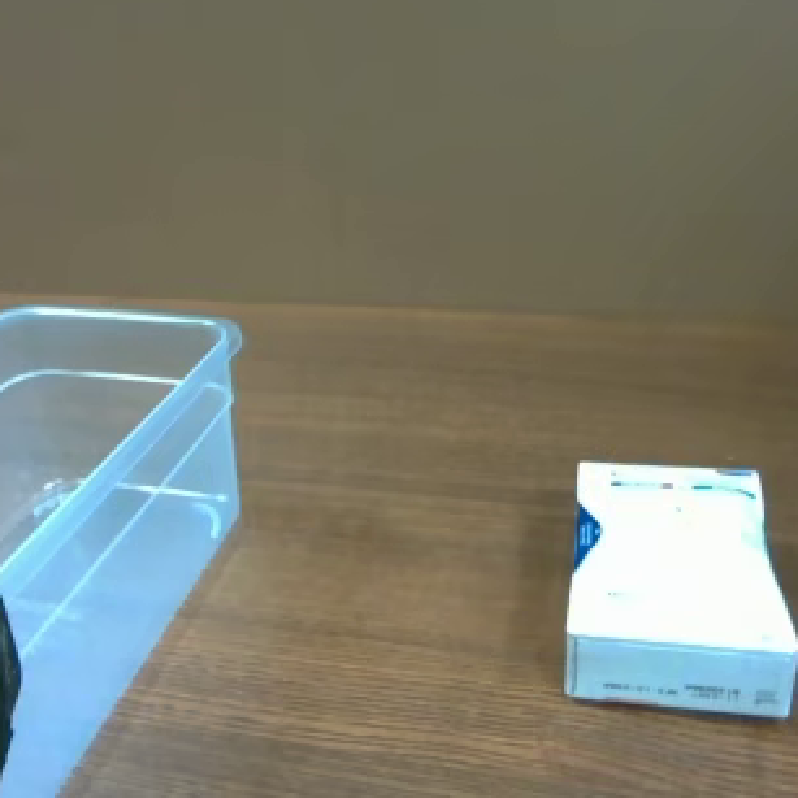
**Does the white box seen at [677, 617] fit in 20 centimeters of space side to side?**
Yes

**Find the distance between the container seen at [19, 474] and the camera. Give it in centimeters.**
40.8 centimeters

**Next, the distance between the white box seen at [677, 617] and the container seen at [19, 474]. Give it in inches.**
12.2 inches

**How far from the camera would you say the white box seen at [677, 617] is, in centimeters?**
29.9 centimeters

